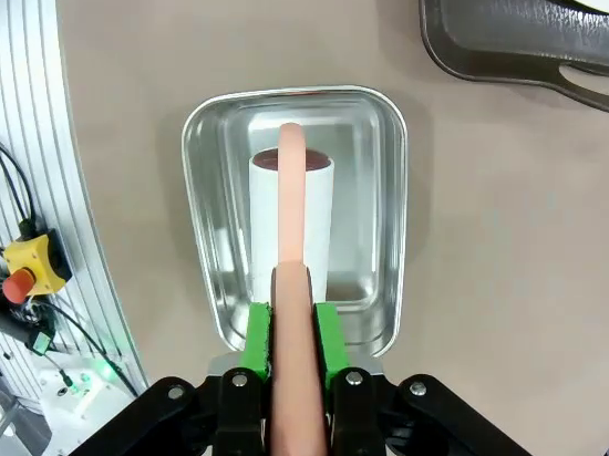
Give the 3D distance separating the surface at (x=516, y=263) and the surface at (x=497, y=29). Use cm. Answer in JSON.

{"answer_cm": 17.8}

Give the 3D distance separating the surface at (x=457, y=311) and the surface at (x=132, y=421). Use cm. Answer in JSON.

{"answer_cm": 28.1}

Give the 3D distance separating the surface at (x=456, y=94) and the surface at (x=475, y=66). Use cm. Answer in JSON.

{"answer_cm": 3.0}

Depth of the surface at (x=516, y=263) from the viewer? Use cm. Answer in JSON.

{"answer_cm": 28.9}

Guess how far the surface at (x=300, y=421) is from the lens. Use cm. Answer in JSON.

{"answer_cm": 10.4}

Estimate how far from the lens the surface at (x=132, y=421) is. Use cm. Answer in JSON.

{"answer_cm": 8.9}

